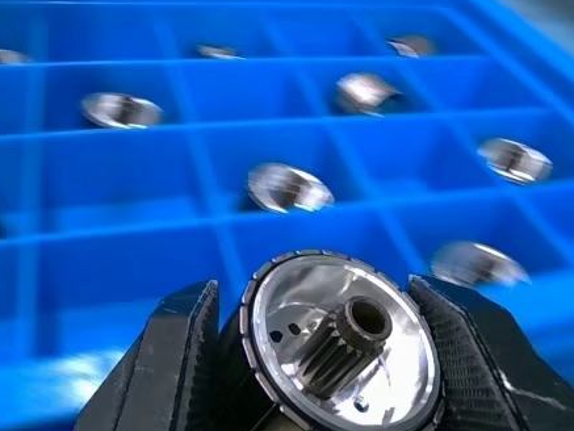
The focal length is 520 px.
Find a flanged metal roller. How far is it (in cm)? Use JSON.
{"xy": [330, 386], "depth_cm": 7.6}
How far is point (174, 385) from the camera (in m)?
0.066
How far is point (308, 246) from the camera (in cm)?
17.5
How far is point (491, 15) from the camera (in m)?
0.268
